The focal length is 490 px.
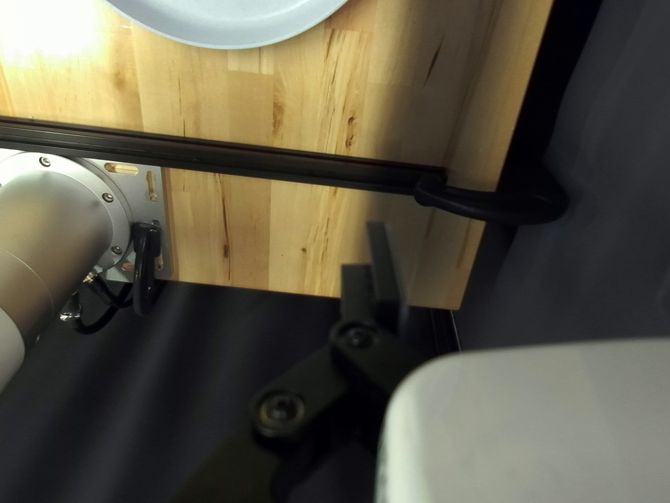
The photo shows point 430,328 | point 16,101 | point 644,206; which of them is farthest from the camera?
point 430,328

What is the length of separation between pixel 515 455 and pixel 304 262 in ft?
1.35

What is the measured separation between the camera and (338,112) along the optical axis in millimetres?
387

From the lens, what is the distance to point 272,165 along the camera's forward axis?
15.60 inches

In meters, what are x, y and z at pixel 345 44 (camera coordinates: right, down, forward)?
(0.008, -0.151, 0.359)

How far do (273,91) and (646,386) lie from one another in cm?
35.3

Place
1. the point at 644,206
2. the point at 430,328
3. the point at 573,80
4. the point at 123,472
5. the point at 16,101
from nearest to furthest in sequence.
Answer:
the point at 644,206 → the point at 16,101 → the point at 573,80 → the point at 123,472 → the point at 430,328

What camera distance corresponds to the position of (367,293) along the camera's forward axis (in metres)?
0.12

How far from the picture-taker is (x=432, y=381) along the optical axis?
7.5 centimetres

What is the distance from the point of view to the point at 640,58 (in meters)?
0.38

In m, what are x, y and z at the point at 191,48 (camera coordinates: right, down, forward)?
(-0.107, -0.151, 0.365)

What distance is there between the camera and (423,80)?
37.1cm

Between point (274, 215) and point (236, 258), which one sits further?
point (236, 258)

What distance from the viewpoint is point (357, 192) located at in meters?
0.42

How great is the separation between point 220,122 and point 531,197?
256 millimetres

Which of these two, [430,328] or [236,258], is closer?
[236,258]

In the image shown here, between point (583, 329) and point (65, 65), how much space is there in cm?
47.5

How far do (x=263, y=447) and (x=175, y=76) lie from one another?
1.154ft

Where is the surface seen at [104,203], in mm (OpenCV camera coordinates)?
(-200, -41, 425)

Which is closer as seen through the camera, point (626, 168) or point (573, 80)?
point (626, 168)

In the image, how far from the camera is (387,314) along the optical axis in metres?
0.11

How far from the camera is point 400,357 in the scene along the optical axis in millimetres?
97

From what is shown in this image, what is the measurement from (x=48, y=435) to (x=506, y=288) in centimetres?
53.9
